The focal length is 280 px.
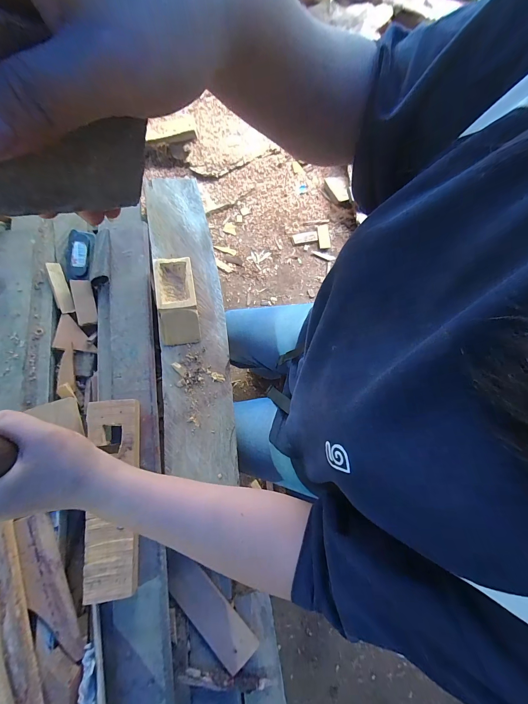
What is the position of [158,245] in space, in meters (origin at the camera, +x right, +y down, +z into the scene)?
(-0.210, -0.211, 0.556)

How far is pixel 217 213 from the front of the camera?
1418mm

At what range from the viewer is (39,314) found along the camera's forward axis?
49.4 cm

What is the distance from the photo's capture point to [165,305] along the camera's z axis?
46.2 cm

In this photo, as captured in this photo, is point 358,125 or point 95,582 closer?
point 358,125

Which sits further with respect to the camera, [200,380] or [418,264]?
[200,380]

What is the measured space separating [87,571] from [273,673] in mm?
334

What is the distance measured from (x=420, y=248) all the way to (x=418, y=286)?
1.01 inches

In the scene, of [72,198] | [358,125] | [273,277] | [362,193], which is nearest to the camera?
[72,198]

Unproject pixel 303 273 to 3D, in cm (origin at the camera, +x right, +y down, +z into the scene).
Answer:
(19.6, -38.9, 137.8)

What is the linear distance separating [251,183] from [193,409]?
4.505ft

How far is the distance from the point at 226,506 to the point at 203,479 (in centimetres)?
19.7

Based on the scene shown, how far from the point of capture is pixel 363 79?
22.5 centimetres

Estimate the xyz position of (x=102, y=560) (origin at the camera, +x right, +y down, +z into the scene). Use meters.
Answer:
(-0.213, 0.276, 0.370)

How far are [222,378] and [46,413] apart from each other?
10.84 inches

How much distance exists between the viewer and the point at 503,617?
140 mm

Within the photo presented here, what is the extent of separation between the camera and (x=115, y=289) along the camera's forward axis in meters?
0.513

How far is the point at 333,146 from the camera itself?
0.248 meters

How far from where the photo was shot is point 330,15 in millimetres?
1347

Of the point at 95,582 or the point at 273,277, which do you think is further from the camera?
the point at 273,277

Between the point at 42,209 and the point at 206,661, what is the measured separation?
596mm

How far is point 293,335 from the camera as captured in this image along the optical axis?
22.41 inches

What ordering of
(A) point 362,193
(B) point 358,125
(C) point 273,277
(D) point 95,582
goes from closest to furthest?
(B) point 358,125
(A) point 362,193
(D) point 95,582
(C) point 273,277
